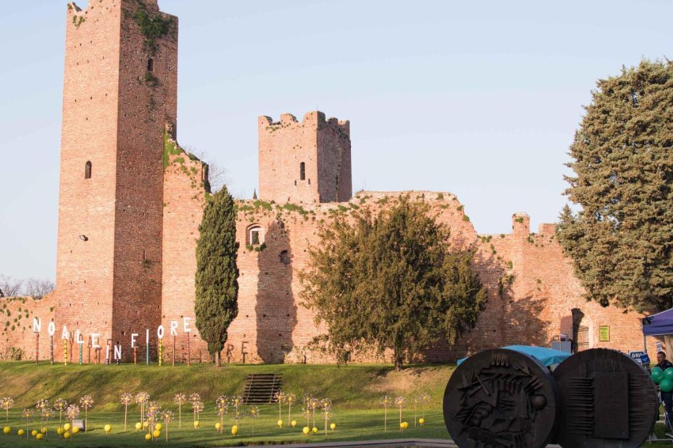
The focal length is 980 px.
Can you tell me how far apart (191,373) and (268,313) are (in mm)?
5555

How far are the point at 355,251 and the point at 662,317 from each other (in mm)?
15127

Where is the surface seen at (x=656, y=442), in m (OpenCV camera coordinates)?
(5.50, 3.76, 16.90)

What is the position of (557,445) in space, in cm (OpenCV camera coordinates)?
(348, 349, 1545)

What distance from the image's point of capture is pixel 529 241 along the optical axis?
121ft

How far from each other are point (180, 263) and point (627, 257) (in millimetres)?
17560

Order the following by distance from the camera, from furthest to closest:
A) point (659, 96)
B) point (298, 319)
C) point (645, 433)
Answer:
point (298, 319)
point (659, 96)
point (645, 433)

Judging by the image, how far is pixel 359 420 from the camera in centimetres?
2544

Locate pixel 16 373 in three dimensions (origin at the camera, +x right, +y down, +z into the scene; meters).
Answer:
(-11.90, 5.55, 35.95)

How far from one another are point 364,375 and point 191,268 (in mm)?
9426

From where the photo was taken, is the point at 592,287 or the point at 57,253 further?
the point at 57,253

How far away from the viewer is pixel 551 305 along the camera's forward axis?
1433 inches

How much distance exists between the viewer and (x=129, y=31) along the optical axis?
39.2 m

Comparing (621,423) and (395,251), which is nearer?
(621,423)

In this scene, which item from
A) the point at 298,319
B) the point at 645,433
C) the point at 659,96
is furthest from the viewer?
the point at 298,319

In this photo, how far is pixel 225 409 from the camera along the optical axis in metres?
25.2

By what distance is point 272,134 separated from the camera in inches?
2228

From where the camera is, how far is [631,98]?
32.7 metres

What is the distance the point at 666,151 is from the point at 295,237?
14618mm

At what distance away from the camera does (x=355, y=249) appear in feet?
112

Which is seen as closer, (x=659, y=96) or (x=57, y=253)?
(x=659, y=96)

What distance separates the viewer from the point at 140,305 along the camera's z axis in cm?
3859

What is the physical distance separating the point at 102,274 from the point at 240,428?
16168mm
